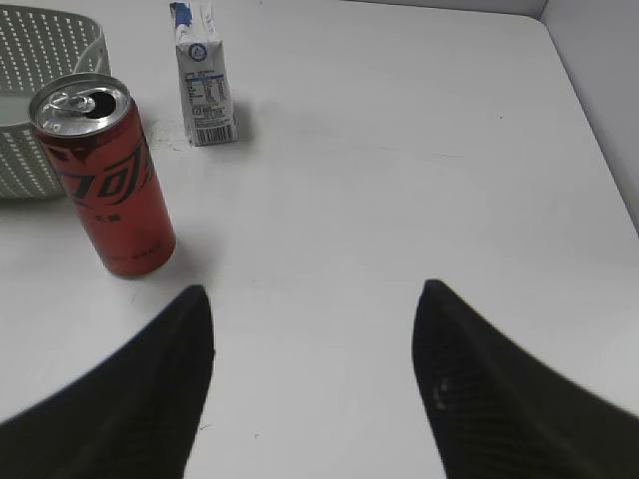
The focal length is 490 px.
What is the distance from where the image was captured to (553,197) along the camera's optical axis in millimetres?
439

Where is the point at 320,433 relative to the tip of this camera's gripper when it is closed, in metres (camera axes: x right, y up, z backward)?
(0.001, -0.106, -0.184)

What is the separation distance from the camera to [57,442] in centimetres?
6.2

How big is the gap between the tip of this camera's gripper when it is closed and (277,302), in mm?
244

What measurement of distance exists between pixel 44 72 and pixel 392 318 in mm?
394

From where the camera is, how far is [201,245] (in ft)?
1.273

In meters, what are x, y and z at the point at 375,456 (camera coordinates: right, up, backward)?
(0.033, -0.142, -0.298)

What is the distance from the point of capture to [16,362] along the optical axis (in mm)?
324

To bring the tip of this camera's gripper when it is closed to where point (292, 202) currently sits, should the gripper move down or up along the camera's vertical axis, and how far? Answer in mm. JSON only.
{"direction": "up", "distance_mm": 42}

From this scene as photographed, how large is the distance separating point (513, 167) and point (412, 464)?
28.5cm

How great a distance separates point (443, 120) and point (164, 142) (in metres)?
0.275

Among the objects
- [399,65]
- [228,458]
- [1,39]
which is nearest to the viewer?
[228,458]

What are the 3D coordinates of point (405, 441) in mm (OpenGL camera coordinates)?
(52, -136, -304)

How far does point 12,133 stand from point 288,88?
0.873ft

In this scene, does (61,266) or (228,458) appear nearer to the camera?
(228,458)

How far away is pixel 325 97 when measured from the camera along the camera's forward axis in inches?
20.15

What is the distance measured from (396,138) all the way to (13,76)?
37.2 cm

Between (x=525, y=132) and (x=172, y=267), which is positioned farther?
(x=525, y=132)

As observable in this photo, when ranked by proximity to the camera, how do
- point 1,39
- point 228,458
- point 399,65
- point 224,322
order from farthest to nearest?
point 399,65 > point 1,39 > point 224,322 > point 228,458

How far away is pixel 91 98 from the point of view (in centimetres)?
27.7

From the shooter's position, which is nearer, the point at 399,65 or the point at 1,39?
the point at 1,39

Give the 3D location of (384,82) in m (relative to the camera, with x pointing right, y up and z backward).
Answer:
(0.069, 0.151, -0.533)

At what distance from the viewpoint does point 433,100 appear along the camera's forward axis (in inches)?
20.36

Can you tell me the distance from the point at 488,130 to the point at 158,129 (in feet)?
1.059

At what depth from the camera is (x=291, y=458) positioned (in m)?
0.295

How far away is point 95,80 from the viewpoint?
28.6 cm

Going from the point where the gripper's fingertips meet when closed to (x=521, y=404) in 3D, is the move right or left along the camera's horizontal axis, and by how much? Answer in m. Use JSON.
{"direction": "right", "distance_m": 0.030}
